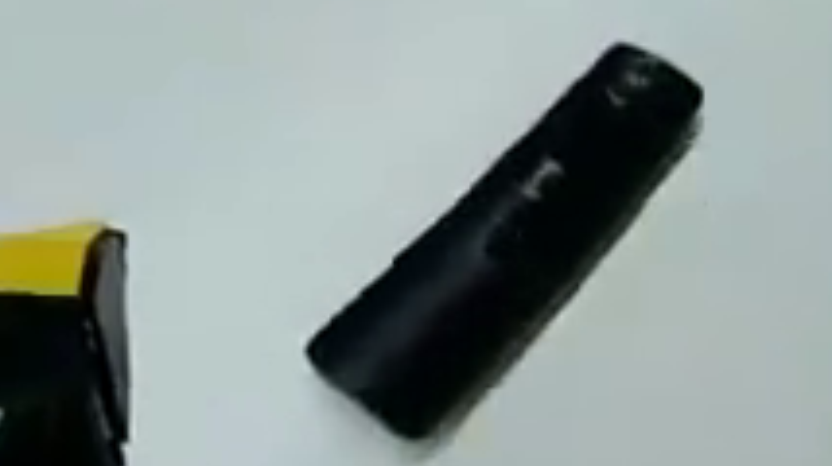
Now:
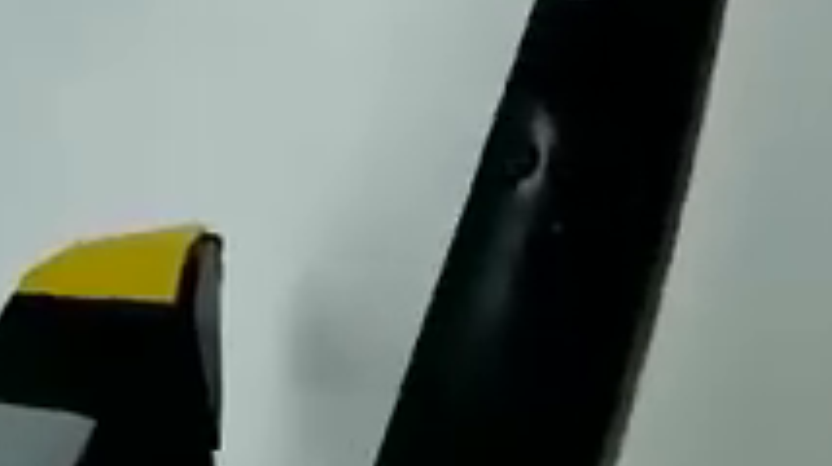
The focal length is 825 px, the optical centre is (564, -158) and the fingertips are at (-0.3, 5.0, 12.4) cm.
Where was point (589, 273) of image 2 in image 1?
[535, 259]
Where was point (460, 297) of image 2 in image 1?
[451, 235]
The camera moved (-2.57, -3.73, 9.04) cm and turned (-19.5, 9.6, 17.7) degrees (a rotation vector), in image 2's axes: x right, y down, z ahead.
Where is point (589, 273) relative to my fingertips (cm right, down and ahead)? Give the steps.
In image 1: (535, 259)
Lens distortion: significant, but it mostly cancels in the depth
With the camera's turn undone = (535, 259) rotated by (19.5, -9.6, -17.7) degrees = (482, -36)
Parallax in y = -36 − 273 = -309 px
Pixels from centre = -36 − (-158) = 122 px
Depth = (focal length × move down − pixels from centre × move ahead) / parallax = (825 × (-3.73) − 122 × 9.04) / (-309) = (-3077.25 − 1102.88) / (-309) = -4180.13 / (-309) = 13.5 cm
Right of the camera ≈ 0.5 cm
Down from the camera ≈ 7.8 cm
From the fingertips = (right, down, depth) − fingertips = (0.5, 7.8, 13.5) − (-0.3, 5.0, 12.4) = (0.8, 2.8, 1.1) cm
Between the fingers? no
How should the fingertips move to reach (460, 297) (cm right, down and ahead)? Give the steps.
In image 1: (451, 235)
Lens distortion: significant, but it mostly cancels in the depth
With the camera's turn undone = (451, 235) rotated by (19.5, -9.6, -17.7) degrees = (402, -28)
Parallax in y = -28 − 297 = -325 px
Pixels from centre = -28 − (-158) = 130 px
Depth = (focal length × move down − pixels from centre × move ahead) / parallax = (825 × (-3.73) − 130 × 9.04) / (-325) = (-3077.25 − 1175.2) / (-325) = -4252.45 / (-325) = 13.1 cm
Right of the camera ≈ -1.9 cm
Down from the camera ≈ 8.1 cm
From the fingertips = (right, down, depth) − fingertips = (-1.9, 8.1, 13.1) − (-0.3, 5.0, 12.4) = (-1.6, 3.1, 0.7) cm
Between the fingers? no
